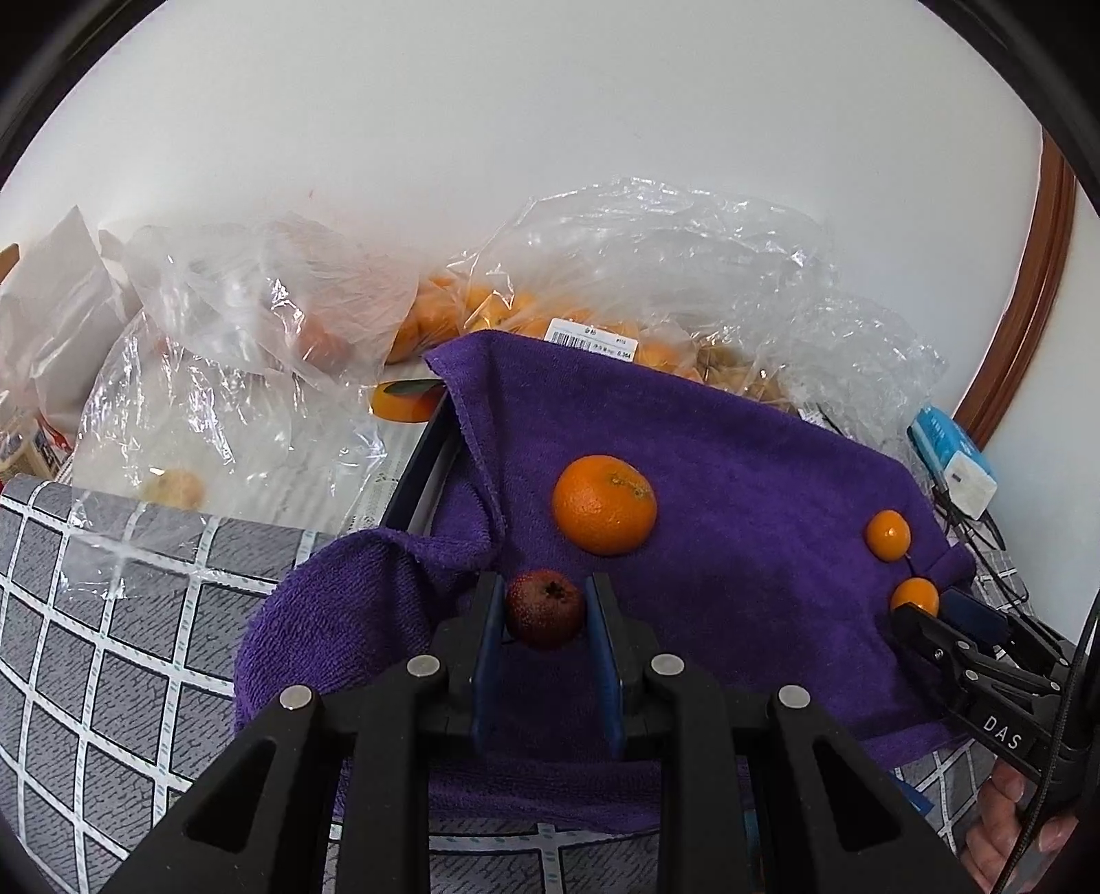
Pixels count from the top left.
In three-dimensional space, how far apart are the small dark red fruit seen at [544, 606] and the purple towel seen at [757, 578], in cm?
Estimated: 12.1 centimeters.

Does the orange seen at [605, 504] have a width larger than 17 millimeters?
yes

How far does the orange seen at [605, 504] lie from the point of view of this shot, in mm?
That's 152 millimeters.

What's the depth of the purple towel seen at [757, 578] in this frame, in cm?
Roughly 17.4 centimeters.

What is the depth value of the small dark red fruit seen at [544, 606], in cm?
Close to 10.6 centimeters.

